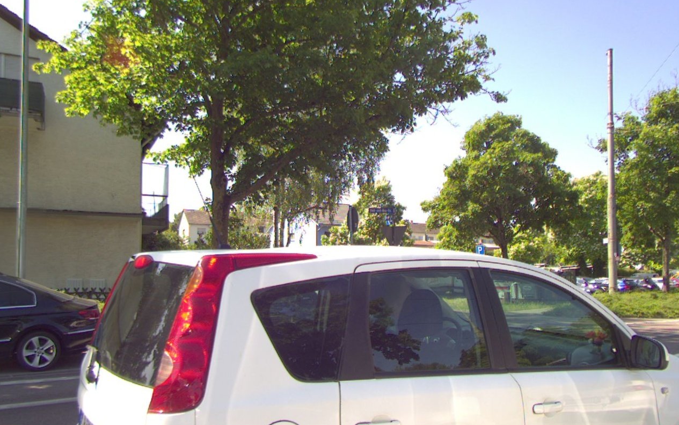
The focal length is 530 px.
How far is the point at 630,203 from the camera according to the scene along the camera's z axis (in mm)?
24168

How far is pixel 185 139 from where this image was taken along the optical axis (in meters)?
14.8

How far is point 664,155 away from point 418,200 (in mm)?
11215

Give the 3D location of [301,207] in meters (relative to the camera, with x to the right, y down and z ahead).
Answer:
(-1.56, -0.17, 21.47)

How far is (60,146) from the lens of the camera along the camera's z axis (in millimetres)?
16972

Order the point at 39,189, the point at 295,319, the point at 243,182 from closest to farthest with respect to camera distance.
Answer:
1. the point at 295,319
2. the point at 243,182
3. the point at 39,189

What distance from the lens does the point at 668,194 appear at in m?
24.3

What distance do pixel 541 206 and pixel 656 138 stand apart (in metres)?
8.42

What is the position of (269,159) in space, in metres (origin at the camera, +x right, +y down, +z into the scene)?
(-1.98, -1.40, 14.75)

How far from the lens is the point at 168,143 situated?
14982 millimetres

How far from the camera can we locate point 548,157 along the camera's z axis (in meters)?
27.6

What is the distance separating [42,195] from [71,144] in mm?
1888

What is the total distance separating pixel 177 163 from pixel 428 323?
13260 mm

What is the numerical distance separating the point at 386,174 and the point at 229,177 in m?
35.2

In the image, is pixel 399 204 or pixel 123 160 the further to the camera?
pixel 399 204

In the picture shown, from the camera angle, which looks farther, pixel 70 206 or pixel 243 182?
pixel 70 206

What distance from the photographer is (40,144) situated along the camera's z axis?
1667 cm

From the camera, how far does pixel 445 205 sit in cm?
2868

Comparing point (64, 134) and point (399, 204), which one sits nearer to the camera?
point (64, 134)

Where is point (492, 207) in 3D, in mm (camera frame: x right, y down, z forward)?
(8417, -183, 30460)

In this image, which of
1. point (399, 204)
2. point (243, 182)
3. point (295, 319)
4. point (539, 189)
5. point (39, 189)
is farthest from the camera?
point (399, 204)

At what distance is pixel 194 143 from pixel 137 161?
5.51 m

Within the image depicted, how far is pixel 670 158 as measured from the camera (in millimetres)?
24227
